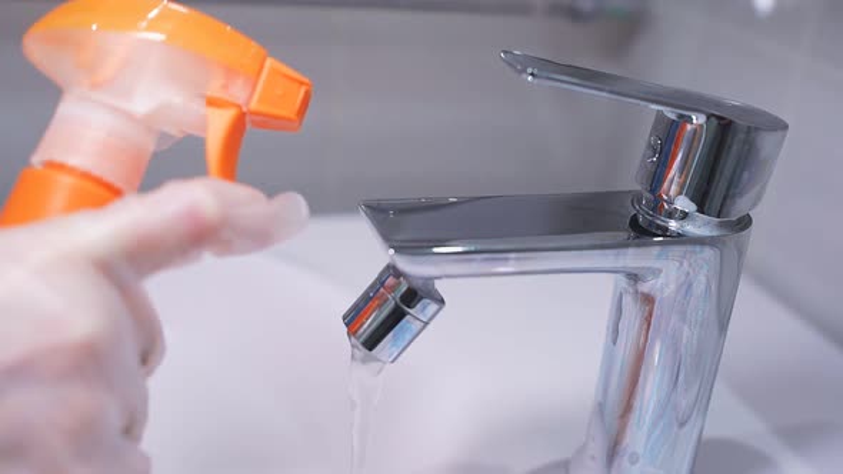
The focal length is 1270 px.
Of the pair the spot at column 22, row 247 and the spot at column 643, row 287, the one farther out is the spot at column 643, row 287.
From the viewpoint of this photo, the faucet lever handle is 44.6 centimeters away.
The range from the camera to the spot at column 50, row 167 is 43.5 centimeters.
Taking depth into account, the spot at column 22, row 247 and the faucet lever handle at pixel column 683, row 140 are 22.6 centimeters apart.
